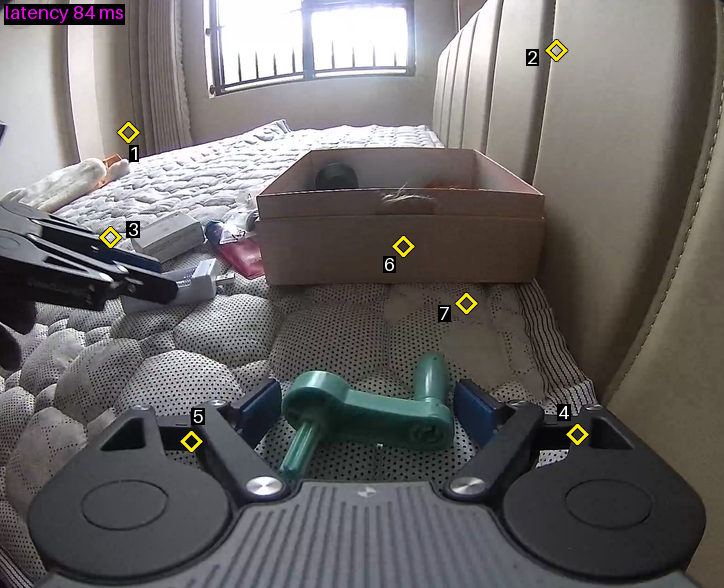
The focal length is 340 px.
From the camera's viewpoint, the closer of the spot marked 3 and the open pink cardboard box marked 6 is the open pink cardboard box marked 6.
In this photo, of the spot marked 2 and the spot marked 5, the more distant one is the spot marked 2.
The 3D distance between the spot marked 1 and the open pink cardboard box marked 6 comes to 260.4 cm.
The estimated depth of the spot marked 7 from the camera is 22.0 cm.
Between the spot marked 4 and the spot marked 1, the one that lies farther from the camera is the spot marked 1.
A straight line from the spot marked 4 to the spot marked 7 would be 15.6 cm long.
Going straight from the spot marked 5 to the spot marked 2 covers 31.4 cm.
